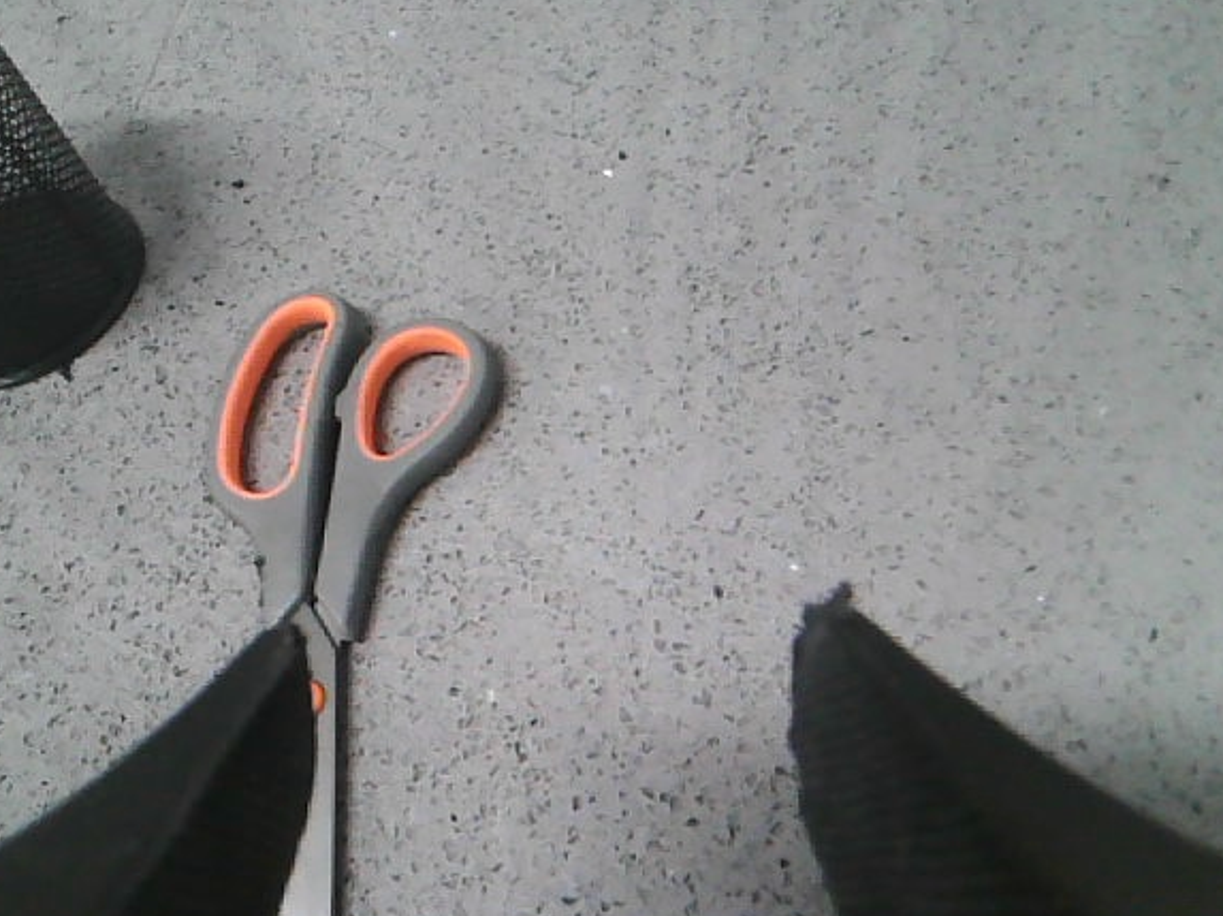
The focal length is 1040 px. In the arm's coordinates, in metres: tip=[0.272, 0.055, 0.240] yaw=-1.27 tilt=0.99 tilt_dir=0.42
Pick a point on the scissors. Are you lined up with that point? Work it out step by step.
Scissors: pixel (321, 528)
Spot straight below the gripper: (674, 902)
Offset right in the picture ≈ -0.081 m
Offset up in the picture ≈ 0.090 m
Picture right, in the arm's axes = (cos(yaw), sin(yaw)) = (cos(-1.27), sin(-1.27)) = (0.296, -0.955)
Picture up, in the arm's axes = (-sin(yaw), cos(yaw)) = (0.955, 0.296)
Move = offset right × picture right + offset up × picture up = -0.081 × (0.296, -0.955) + 0.090 × (0.955, 0.296) = (0.062, 0.104) m
New position = tip + move = (0.272, 0.055) + (0.062, 0.104) = (0.334, 0.159) m
Distance to move = √(0.062² + 0.104²) = 0.121 m
Lined up (within 0.02 m)? 0.121 ≥ 0.02, so no
